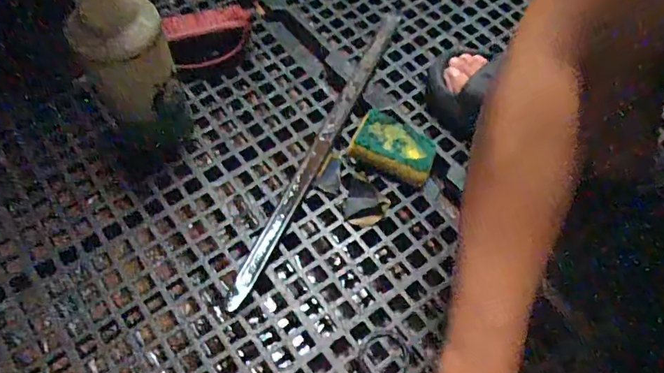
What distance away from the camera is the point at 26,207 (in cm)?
53.7

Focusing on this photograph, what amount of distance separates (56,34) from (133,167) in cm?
16.0

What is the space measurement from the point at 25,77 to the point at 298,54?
12.86 inches

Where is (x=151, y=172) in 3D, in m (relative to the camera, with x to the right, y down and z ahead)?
(-0.207, -0.016, 0.553)

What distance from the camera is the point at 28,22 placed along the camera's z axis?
0.434m

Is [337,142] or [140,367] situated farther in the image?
[337,142]

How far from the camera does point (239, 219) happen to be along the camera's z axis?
0.543m

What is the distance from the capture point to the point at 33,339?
0.469 m

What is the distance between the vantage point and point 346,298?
0.499 m

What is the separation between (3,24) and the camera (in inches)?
17.11

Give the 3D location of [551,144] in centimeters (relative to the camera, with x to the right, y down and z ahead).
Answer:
(15.7, -3.0, 34.5)

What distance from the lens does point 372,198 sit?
0.554m

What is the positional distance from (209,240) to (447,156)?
0.975 ft

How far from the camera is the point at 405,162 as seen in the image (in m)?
0.546

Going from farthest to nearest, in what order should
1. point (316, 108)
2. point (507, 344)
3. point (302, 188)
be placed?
1. point (316, 108)
2. point (302, 188)
3. point (507, 344)

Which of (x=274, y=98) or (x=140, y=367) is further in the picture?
(x=274, y=98)

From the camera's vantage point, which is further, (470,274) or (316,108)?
(316,108)

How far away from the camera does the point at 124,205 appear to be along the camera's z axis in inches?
21.23

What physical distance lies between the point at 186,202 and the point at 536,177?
36.9 centimetres

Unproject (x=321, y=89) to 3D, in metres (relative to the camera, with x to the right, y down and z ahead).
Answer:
(-0.013, -0.127, 0.637)

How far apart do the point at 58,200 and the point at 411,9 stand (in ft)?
1.757

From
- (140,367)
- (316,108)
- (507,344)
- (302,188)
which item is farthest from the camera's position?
(316,108)

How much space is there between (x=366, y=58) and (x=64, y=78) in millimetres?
366
